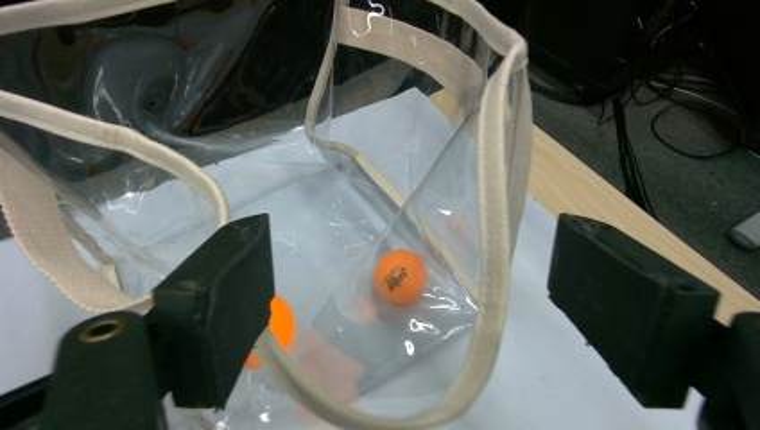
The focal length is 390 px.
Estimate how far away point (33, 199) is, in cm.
18.0
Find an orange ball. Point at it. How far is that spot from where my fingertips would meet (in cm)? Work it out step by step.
Where the fingertips would meet: at (410, 237), depth ≈ 11.2 cm
Orange ball: at (400, 269), depth ≈ 27.9 cm
Forward = object depth - fingertip depth = 27.9 - 11.2 = 16.7 cm
Right of the fingertips ≈ 0.6 cm
Down from the fingertips ≈ 3.3 cm
Distance = √(forward² + right² + down²) = √(16.7² + 0.6² + 3.3²) = 17.0 cm
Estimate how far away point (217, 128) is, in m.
0.292
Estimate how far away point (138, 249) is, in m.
0.331
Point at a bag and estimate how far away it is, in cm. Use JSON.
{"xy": [328, 115], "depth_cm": 33.7}
